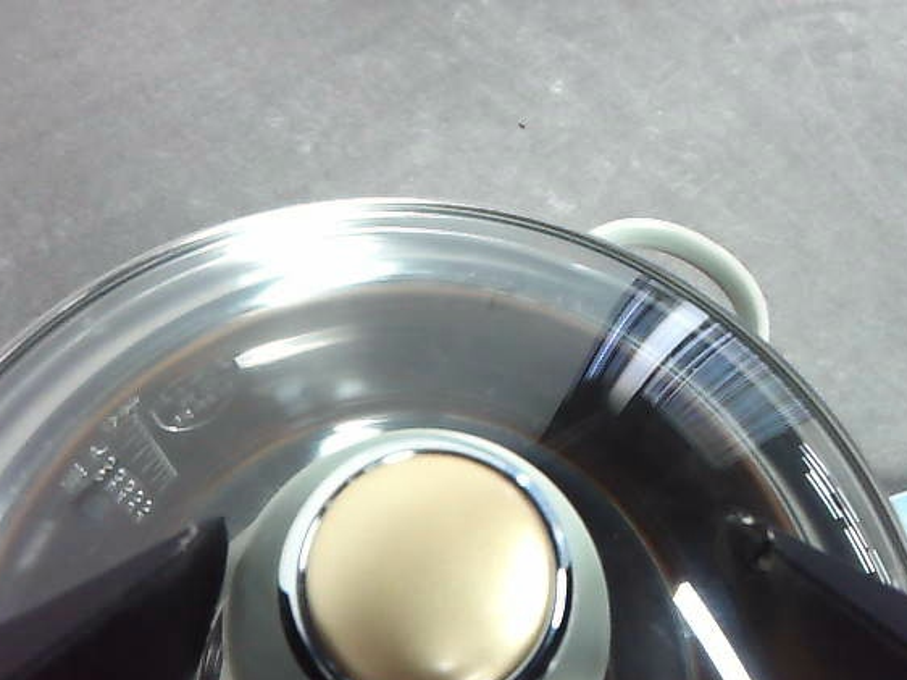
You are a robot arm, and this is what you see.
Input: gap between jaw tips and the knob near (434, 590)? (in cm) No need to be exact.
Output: 2 cm
